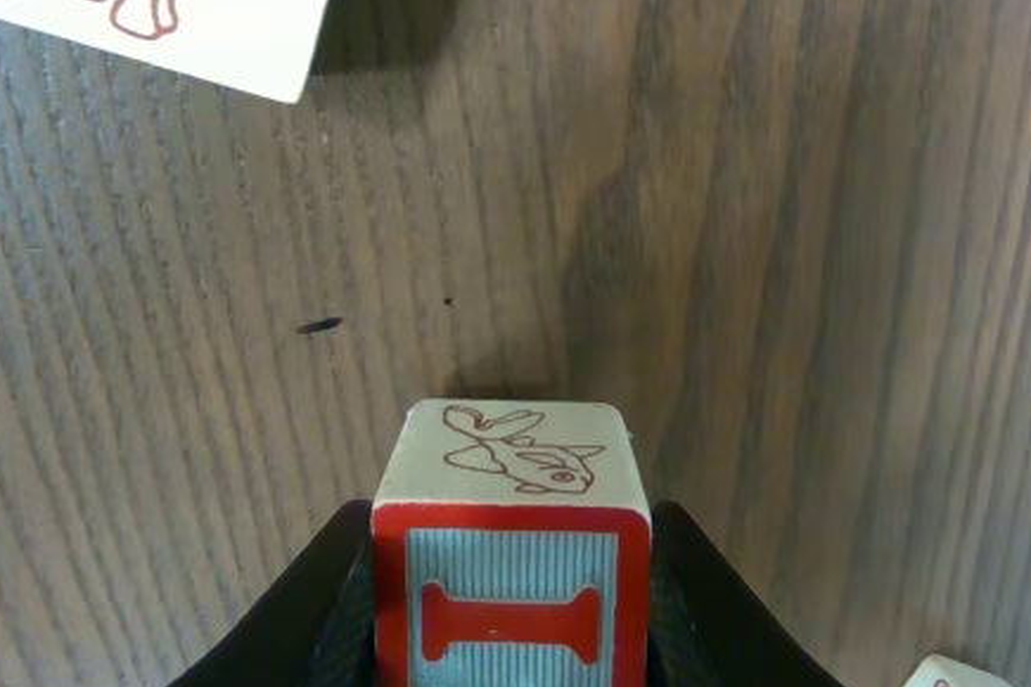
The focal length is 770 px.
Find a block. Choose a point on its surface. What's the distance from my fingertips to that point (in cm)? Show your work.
Where the fingertips would meet: pixel (495, 543), depth ≈ 9.5 cm
Block: pixel (510, 510), depth ≈ 7.9 cm
Ahead = object depth − fingertip depth = 7.9 − 9.5 = -1.6 cm
Right of the fingertips ≈ 0.2 cm
Down from the fingertips ≈ -0.9 cm
Distance = √(ahead² + right² + down²) = √((-1.6)² + 0.2² + (-0.9)²) = 1.8 cm
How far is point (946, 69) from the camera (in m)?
0.124
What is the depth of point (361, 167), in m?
0.104
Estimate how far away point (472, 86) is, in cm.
10.5
